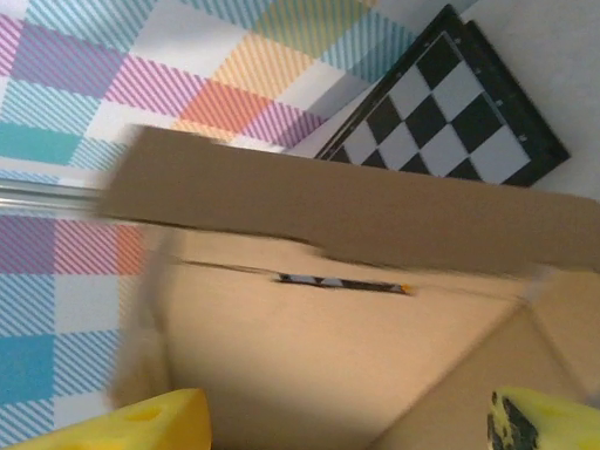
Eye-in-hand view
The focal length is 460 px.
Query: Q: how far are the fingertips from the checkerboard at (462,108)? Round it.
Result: approximately 37 centimeters
